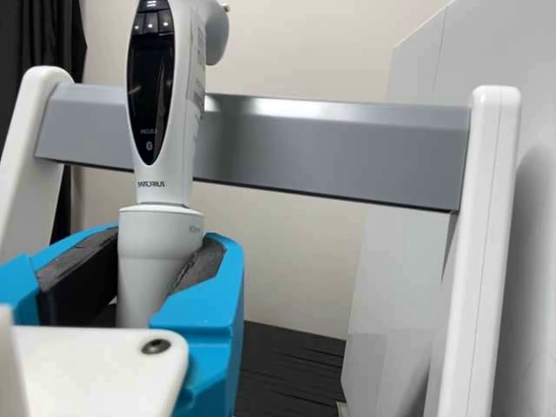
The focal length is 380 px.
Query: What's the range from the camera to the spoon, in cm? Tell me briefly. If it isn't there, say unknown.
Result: unknown
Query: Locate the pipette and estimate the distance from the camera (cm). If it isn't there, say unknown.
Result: column 164, row 112, 11.6 centimetres
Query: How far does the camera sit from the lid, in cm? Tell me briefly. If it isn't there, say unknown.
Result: unknown
